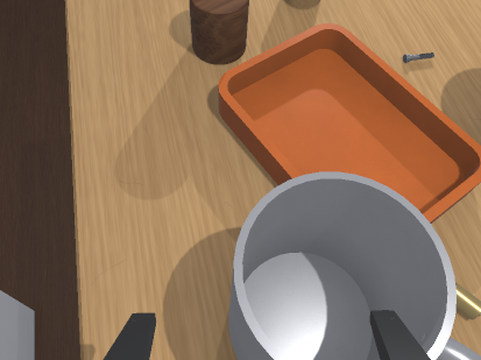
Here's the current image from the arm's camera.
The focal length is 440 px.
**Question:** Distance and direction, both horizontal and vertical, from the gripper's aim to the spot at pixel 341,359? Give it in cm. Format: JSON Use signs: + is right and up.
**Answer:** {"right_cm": 4.2, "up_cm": -8.5}

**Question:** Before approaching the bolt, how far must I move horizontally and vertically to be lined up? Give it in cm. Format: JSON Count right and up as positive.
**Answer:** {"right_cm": 12.1, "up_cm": 1.8}

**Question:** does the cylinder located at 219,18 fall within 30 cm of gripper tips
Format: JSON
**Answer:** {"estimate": true}

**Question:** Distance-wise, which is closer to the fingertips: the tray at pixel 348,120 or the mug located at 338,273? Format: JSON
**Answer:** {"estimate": "mug"}

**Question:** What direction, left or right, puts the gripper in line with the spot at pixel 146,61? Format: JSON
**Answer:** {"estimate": "left"}

